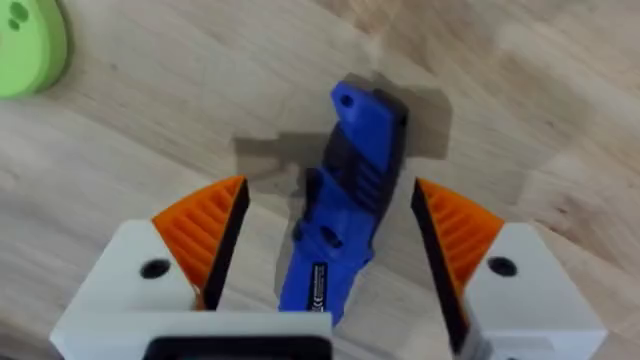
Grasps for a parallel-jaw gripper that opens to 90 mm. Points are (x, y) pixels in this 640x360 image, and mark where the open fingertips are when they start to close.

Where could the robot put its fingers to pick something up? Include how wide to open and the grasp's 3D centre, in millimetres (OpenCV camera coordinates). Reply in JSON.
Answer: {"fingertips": [[289, 190], [396, 215]], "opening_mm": 74, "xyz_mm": [13, 19, 247]}

